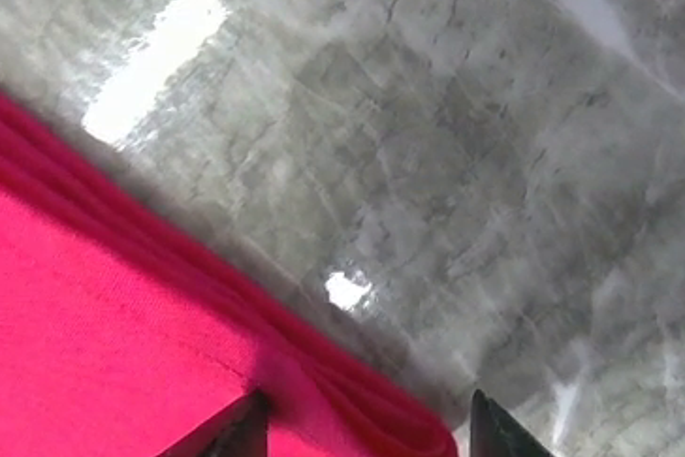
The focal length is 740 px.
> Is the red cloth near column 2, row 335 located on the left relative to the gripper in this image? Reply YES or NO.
YES.
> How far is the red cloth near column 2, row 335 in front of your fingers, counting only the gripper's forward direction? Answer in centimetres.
1.0
